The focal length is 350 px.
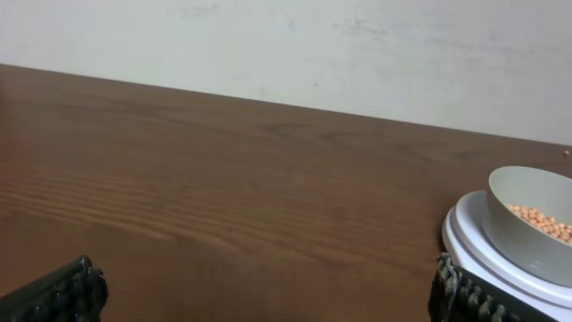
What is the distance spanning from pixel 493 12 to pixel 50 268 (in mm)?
634

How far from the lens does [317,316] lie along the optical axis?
10.66 inches

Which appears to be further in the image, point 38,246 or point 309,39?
point 309,39

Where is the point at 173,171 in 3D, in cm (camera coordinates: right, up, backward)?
(-13.0, -1.2, -40.2)

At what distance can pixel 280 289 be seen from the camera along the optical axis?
28.7cm

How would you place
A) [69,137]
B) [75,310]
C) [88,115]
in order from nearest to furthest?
[75,310] → [69,137] → [88,115]

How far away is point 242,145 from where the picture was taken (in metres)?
0.47

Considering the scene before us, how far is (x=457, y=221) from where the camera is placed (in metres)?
0.33

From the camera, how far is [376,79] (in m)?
0.58

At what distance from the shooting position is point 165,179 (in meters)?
0.39

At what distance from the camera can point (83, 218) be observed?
12.63 inches

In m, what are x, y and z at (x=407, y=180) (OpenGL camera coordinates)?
(0.156, -0.025, -0.456)

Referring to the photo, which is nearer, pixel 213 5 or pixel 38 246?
pixel 38 246

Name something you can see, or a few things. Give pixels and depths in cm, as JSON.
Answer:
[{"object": "bowl", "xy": [527, 243], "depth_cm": 27.5}]

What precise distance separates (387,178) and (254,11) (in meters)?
0.32

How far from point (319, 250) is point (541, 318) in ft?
0.88

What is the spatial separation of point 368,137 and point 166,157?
0.30 meters

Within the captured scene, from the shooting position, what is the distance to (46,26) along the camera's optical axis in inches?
22.23
